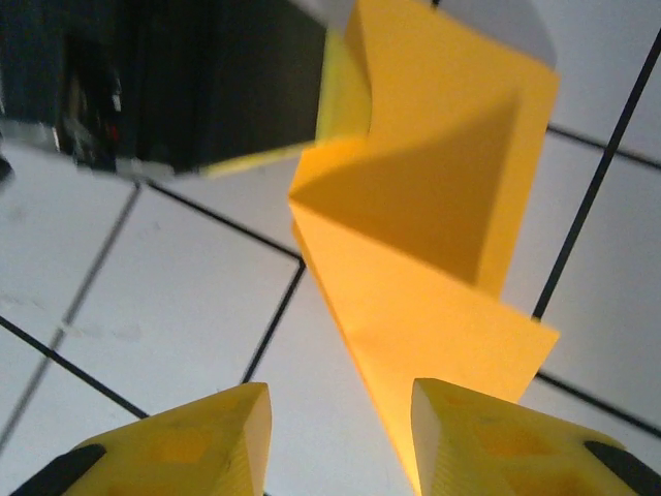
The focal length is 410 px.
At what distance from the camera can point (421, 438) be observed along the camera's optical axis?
8.5 centimetres

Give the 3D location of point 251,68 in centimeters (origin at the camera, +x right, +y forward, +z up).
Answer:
(-2.2, 11.2, 5.0)

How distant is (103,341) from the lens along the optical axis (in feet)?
0.663

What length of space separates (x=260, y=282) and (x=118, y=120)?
106 mm

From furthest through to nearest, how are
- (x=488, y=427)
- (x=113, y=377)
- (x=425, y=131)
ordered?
1. (x=113, y=377)
2. (x=425, y=131)
3. (x=488, y=427)

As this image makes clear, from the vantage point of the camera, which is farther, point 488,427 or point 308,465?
point 308,465

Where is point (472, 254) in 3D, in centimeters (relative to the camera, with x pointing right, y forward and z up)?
(6.1, 17.3, -0.1)

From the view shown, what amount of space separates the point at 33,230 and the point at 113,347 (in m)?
0.083

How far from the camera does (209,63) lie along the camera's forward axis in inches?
4.30

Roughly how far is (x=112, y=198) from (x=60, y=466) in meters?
0.183

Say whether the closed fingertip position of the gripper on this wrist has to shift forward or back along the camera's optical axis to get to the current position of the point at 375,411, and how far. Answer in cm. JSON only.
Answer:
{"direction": "forward", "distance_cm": 8.1}

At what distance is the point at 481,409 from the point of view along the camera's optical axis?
0.242 feet

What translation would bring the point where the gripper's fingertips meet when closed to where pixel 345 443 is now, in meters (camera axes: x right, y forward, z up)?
(0.004, 0.081, -0.047)

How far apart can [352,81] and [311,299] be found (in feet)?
0.312

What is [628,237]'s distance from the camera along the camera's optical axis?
167 millimetres

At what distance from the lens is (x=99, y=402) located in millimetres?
197

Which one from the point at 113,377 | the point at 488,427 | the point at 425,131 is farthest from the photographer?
the point at 113,377

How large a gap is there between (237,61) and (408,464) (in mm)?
157

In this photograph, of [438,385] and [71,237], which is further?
[71,237]

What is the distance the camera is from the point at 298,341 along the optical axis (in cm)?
18.5

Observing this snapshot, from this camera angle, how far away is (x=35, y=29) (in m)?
0.076

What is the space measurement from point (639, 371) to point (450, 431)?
0.138m

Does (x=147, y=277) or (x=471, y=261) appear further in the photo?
(x=147, y=277)

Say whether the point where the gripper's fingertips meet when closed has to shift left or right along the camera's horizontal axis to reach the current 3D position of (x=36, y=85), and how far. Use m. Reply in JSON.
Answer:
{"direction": "left", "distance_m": 0.058}

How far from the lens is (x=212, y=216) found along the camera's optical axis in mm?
203

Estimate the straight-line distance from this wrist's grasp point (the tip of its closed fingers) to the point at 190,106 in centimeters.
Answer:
8.6

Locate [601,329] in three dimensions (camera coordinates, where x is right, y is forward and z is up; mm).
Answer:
(110, 163, -31)
